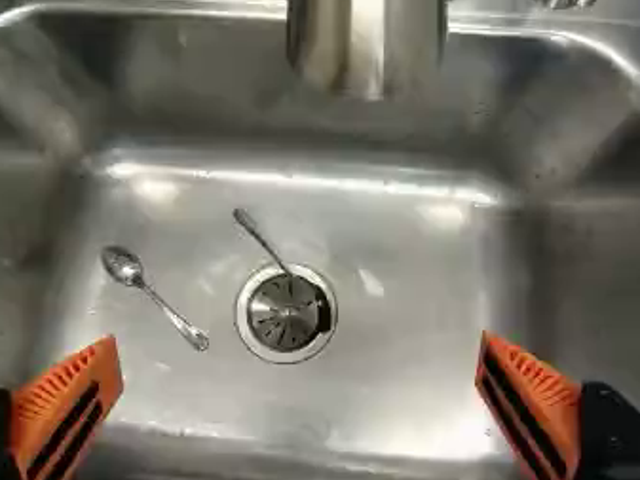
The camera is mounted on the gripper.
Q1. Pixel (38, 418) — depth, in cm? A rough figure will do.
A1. Approx. 13 centimetres.

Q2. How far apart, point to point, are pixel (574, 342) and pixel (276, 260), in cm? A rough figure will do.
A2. Approx. 30 centimetres.

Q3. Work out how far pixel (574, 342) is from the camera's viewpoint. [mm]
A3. Approx. 388 millimetres.

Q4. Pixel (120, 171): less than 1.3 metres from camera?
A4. Yes.

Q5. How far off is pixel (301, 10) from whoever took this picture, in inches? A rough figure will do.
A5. Approx. 6 inches.

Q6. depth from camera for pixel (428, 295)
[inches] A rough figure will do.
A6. Approx. 20 inches.

